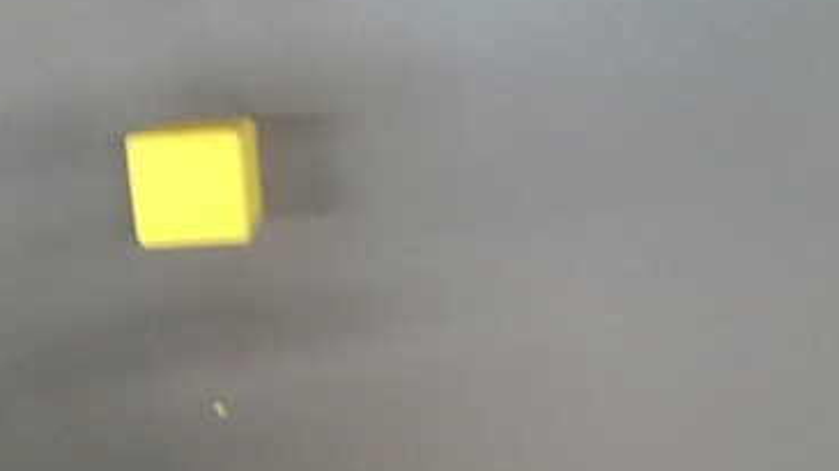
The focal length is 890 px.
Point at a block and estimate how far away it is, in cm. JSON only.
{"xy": [194, 171], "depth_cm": 37.4}
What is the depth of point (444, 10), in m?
0.412
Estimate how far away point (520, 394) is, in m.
0.459
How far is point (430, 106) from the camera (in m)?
0.424
